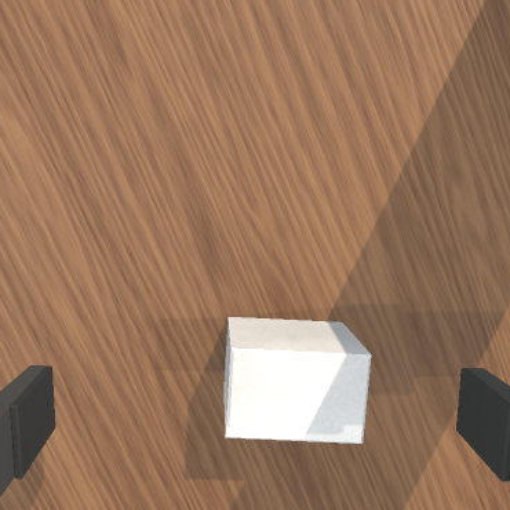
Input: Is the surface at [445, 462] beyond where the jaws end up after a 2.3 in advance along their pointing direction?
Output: No.
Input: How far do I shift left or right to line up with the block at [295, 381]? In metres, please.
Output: The side-to-side move that centers the gripper on the block at [295, 381] is 0.011 m right.
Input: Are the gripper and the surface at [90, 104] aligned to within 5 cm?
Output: No.
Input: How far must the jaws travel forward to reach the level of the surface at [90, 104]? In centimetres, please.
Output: The gripper's remaining advance to be level with the surface at [90, 104] is 3.8 cm.
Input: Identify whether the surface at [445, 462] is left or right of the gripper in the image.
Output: With the gripper as reference, the surface at [445, 462] sits to the right.
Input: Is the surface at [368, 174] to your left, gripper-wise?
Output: No.
